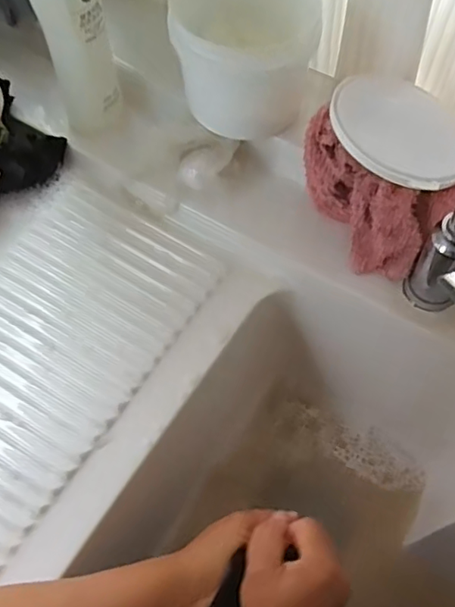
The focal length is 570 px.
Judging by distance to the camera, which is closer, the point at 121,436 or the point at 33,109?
the point at 121,436

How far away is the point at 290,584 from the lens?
0.37 meters

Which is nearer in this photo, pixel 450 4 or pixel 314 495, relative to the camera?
pixel 450 4

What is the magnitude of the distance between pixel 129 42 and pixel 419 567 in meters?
0.65

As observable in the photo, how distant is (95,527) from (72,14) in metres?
0.41

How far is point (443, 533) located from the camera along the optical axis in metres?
0.50

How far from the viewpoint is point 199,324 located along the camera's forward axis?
515 mm

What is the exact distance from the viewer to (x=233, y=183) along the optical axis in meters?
0.54

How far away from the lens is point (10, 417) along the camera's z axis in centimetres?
46.0

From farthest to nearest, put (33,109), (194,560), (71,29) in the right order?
(33,109) > (71,29) > (194,560)

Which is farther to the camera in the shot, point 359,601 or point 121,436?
point 359,601

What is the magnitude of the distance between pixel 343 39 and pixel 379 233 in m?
0.19

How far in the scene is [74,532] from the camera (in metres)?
0.42

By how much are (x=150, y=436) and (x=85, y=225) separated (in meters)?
0.22

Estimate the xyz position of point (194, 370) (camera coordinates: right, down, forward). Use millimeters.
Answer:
(-28, 60, 492)

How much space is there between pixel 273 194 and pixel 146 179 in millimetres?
118

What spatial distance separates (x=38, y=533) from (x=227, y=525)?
141 millimetres

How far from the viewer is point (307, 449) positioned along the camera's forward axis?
600mm

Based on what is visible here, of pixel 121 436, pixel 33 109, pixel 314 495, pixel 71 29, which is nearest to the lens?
pixel 121 436

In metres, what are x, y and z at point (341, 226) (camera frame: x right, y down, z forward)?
(0.108, -0.068, 0.538)

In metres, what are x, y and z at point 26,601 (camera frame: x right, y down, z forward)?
(-0.124, 0.185, 0.339)

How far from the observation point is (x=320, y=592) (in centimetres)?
37.1

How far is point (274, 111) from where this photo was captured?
0.54 meters
